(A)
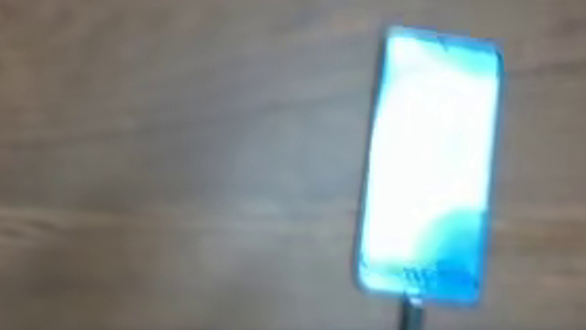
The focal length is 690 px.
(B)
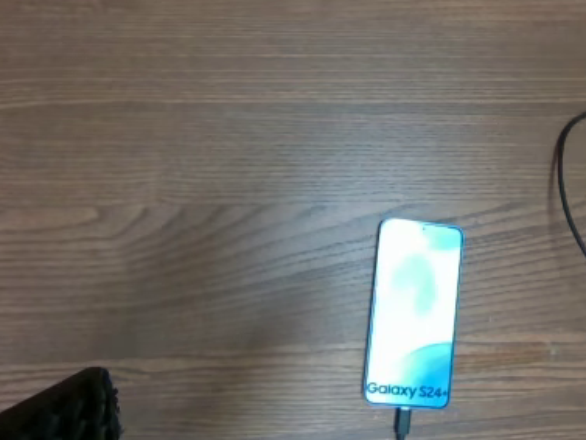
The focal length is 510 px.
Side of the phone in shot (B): right.
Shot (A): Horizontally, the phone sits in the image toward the right.
